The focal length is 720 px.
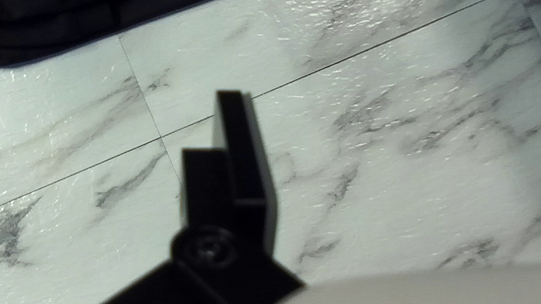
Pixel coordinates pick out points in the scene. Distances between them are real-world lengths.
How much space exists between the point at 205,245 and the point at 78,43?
19.58 inches

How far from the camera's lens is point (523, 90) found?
0.601 m

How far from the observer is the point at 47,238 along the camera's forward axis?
56.0cm

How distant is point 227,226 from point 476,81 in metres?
0.517

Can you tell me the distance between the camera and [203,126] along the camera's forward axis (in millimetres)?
577

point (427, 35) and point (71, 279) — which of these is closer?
point (71, 279)

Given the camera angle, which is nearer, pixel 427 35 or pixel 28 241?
pixel 28 241

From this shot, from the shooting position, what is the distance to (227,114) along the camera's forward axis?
0.438 feet

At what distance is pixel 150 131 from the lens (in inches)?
22.54

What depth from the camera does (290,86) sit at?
0.585 metres

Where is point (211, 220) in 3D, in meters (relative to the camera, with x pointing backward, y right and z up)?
(-0.118, -0.010, -0.011)

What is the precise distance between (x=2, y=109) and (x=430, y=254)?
358 mm

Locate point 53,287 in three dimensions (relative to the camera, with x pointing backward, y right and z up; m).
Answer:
(-0.558, -0.173, -0.108)

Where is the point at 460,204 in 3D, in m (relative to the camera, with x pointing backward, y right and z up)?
(-0.591, 0.143, -0.039)

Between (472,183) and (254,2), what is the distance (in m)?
0.221

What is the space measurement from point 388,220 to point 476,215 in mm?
67

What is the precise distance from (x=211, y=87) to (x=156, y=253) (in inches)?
5.51

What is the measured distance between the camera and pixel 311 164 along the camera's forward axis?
58.3 cm

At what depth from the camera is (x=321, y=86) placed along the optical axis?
58.7 centimetres

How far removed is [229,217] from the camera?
115 millimetres
